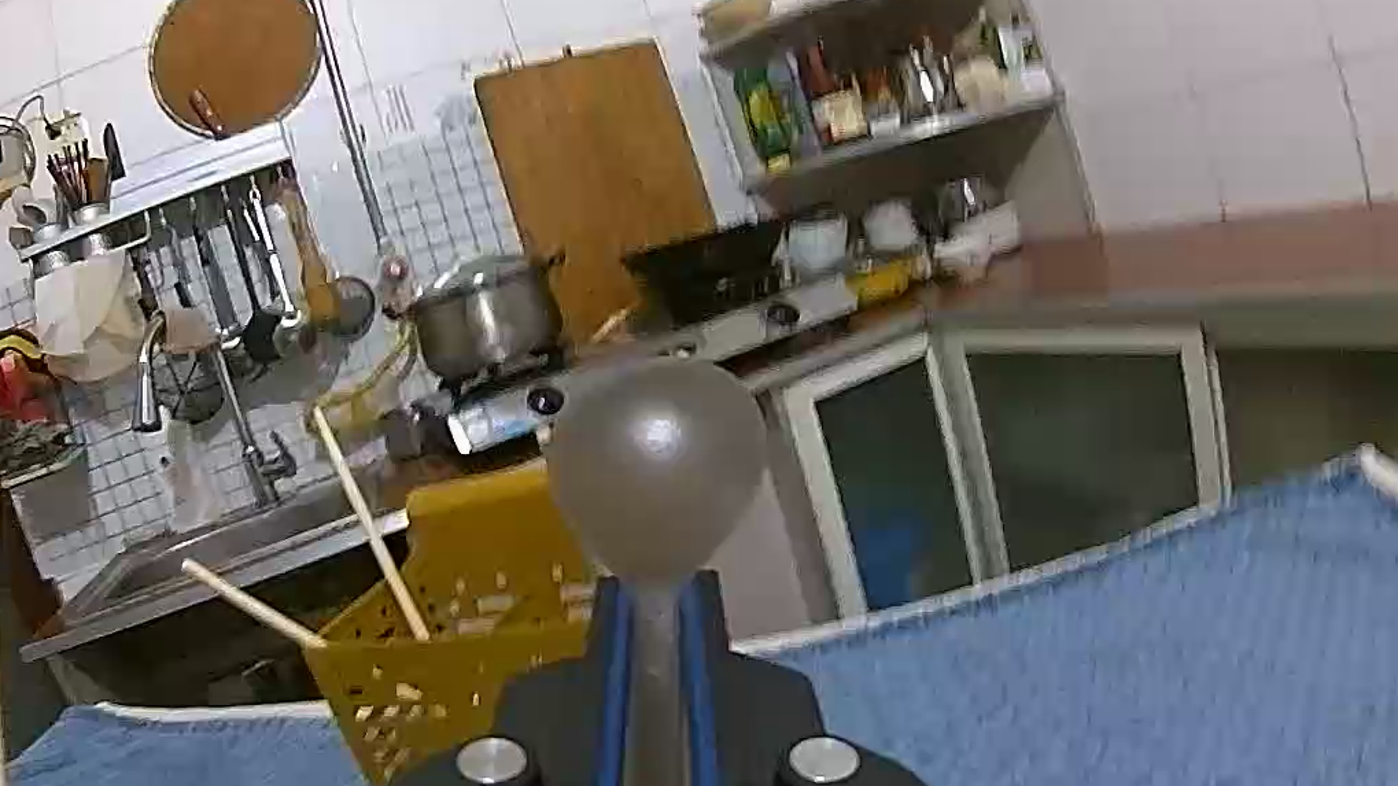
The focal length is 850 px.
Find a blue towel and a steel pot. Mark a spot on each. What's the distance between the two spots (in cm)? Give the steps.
Blue towel: at (1299, 655), depth ≈ 27.5 cm
Steel pot: at (491, 314), depth ≈ 132.2 cm
Difference across the image ≈ 57.8 cm
Depth difference = 132.2 - 27.5 = 104.7 cm
Straight-line distance = sqrt(difference across the image^2 + depth difference^2) = sqrt(57.8^2 + 104.7^2) = 119.6 cm
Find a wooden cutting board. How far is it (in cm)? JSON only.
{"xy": [590, 141], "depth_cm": 175.8}
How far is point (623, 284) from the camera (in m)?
1.779
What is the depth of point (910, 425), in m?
1.389
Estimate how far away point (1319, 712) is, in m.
0.238
